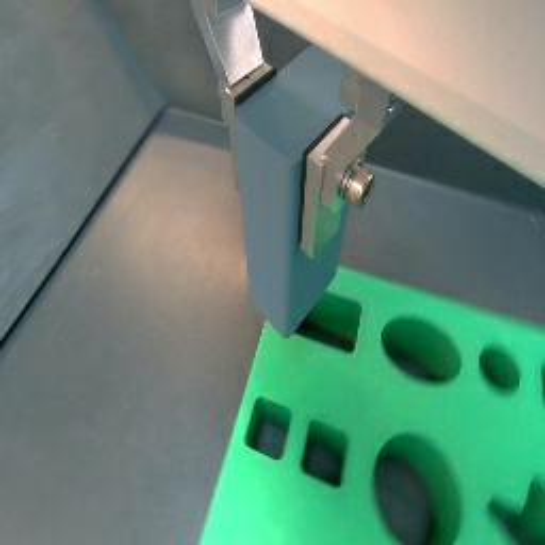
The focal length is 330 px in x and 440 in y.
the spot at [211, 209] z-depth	14.9 in
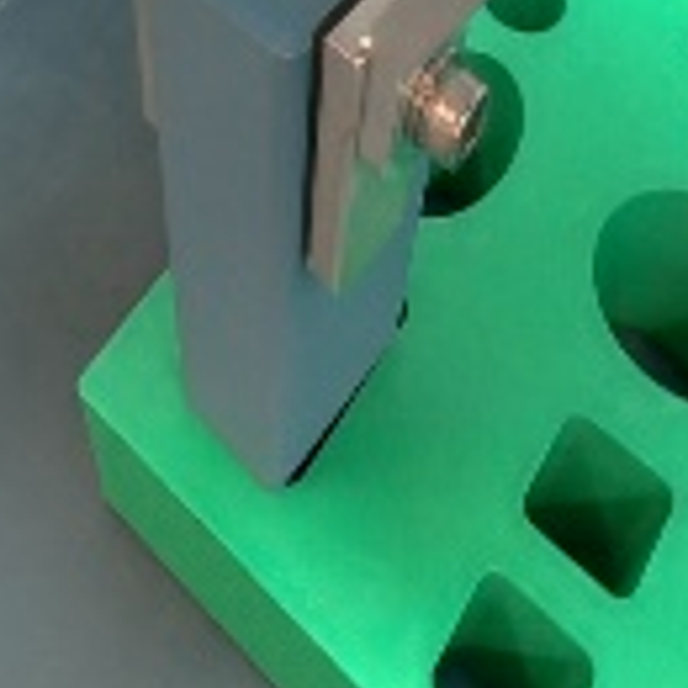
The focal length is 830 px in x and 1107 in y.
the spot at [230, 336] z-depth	6.3 in
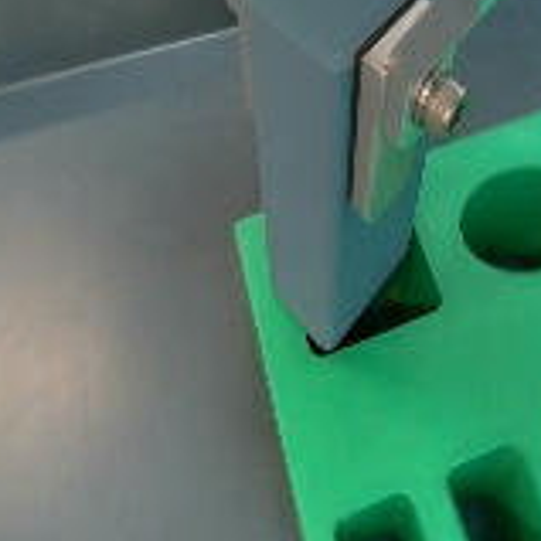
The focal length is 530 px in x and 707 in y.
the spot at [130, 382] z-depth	9.9 in
